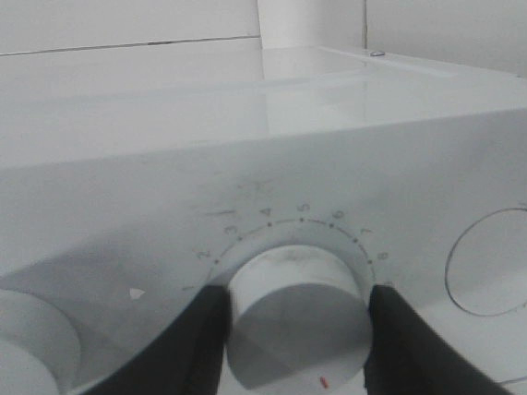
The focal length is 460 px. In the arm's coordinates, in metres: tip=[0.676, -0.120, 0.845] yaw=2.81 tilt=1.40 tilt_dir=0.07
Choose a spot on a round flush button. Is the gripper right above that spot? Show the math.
Round flush button: at (500, 261)
Spot straight below the gripper: (437, 301)
Error right in the image ≈ -0.005 m (measured in the arm's xy plane; from this camera angle, the point appears right of the landing spot)
Error up in the image ≈ 0.007 m
Image right, in the arm's axes = (cos(yaw), sin(yaw)) = (cos(2.81), sin(2.81)) = (-0.946, 0.326)
Image up, in the arm's axes = (-sin(yaw), cos(yaw)) = (-0.326, -0.946)
Move = error right × image right + error up × image up = -0.005 × (-0.946, 0.326) + 0.007 × (-0.326, -0.946) = (0.002, -0.008) m
Target = tip + move = (0.676, -0.120) + (0.002, -0.008) = (0.678, -0.128) m
Distance to move = √(0.002² + (-0.008)²) = 0.008 m
Lined up (within 0.02 m)? 0.008 < 0.02, so yes
